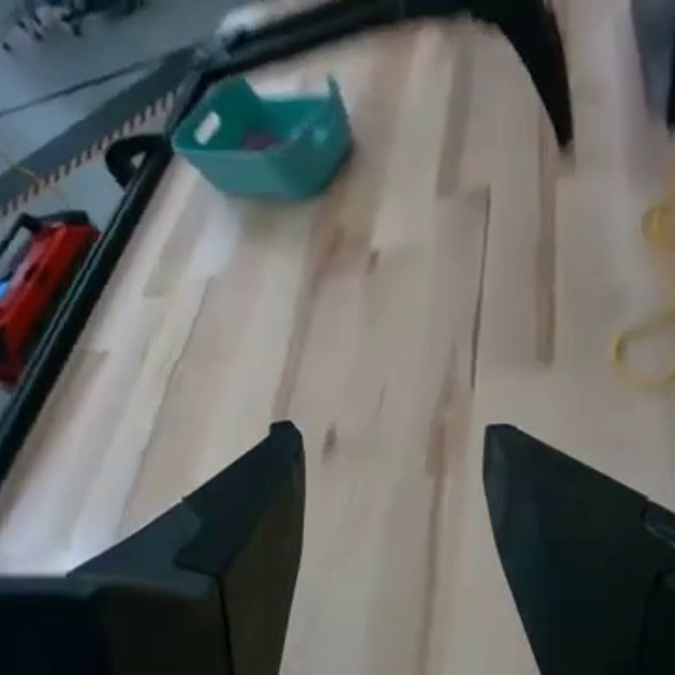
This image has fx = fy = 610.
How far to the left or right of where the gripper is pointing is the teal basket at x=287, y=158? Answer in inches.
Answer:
left 2.1
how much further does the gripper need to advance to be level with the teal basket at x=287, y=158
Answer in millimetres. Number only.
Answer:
401
